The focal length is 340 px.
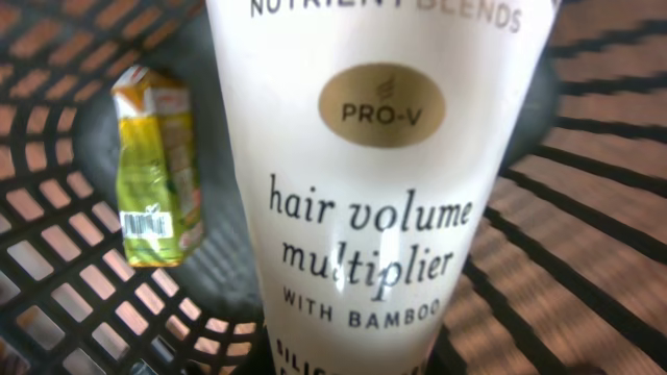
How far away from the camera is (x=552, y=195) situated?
0.222 m

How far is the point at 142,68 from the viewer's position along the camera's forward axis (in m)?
0.232

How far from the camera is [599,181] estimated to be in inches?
8.12

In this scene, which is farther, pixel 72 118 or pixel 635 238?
pixel 72 118

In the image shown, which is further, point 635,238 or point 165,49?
point 165,49

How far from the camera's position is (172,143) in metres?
0.245

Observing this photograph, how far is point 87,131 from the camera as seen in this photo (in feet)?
0.886

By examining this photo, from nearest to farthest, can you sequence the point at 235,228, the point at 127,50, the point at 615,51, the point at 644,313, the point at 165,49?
1. the point at 644,313
2. the point at 615,51
3. the point at 127,50
4. the point at 165,49
5. the point at 235,228

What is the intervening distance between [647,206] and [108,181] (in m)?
0.372

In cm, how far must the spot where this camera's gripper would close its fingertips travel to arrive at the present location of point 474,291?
13.5

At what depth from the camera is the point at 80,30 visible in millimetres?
188

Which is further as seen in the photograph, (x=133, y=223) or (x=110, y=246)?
(x=110, y=246)

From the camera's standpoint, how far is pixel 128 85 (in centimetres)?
22.5

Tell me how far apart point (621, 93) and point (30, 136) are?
393 millimetres

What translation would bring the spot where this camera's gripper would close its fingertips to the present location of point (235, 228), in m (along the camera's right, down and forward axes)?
(-0.089, 0.003, 0.209)

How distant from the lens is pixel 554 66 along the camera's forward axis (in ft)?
0.833

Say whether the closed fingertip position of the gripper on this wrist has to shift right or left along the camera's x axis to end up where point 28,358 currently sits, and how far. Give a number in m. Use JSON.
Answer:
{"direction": "left", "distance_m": 0.162}

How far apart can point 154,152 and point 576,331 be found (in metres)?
0.260

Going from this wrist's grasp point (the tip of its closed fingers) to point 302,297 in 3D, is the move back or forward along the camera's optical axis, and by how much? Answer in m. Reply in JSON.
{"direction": "back", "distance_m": 0.037}

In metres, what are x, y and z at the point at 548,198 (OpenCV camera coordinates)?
(0.142, 0.007, 0.222)

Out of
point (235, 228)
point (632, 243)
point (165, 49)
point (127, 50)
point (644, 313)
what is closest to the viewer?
point (644, 313)

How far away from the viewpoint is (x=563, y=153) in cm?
24.5

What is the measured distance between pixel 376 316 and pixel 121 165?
0.242 metres

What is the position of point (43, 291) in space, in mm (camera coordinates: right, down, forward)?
(-177, 62, 203)

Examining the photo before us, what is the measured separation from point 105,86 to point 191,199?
0.106m

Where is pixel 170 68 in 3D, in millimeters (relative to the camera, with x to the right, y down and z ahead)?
(-128, -94, 262)

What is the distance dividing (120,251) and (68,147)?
9.1cm
